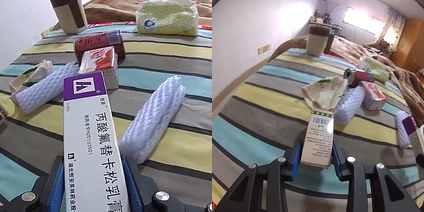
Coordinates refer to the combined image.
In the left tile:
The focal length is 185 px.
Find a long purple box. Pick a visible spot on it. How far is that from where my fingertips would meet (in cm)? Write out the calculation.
Where the fingertips would meet: at (93, 167), depth ≈ 12.9 cm
Long purple box: at (94, 151), depth ≈ 11.0 cm
Ahead = object depth − fingertip depth = 11.0 − 12.9 = -1.9 cm
Right of the fingertips ≈ 0.0 cm
Down from the fingertips ≈ -1.5 cm
Straight-line distance = √(ahead² + right² + down²) = √((-1.9)² + 0.0² + (-1.5)²) = 2.4 cm
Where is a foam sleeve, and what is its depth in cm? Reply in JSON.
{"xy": [153, 121], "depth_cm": 16.3}
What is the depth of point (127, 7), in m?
0.64
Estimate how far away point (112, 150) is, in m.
0.11
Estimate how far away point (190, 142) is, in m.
0.17
